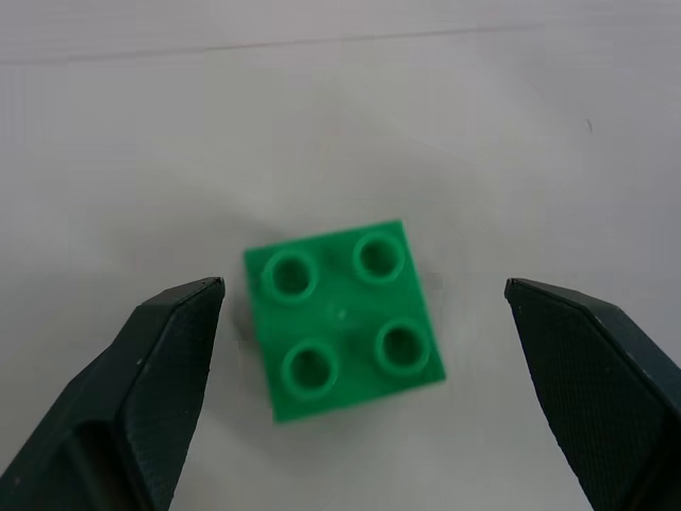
Who's closer to the camera, the point at (604, 392) or the small green studded plastic cube near (342, 317)? Answer: the point at (604, 392)
Estimate how far the point at (554, 435) lies from the small green studded plastic cube near (342, 317) in the physical scene. Report lengths in mm. No need to be exact. Answer: 46 millimeters
How far does the point at (554, 435) lie from the point of view of this shot? Report lengths in mm. No need to be exact. Answer: 79 millimeters
Given the point at (594, 302) and the point at (281, 230), return the one closer to the camera. Answer: the point at (594, 302)
So how far away from us is the point at (206, 371) in this picture? Report lengths in mm. No need to be exact. Answer: 85 millimeters
depth from camera for the point at (587, 430)
Report lengths in mm. No need to be exact. Answer: 70 millimeters
Distance from the point at (281, 230) to the point at (604, 392)? Report lengths in mm. No need to be exact. Answer: 83 millimeters
depth of the point at (322, 412)
Report lengths in mm. No need to be exact. Answer: 82 millimeters
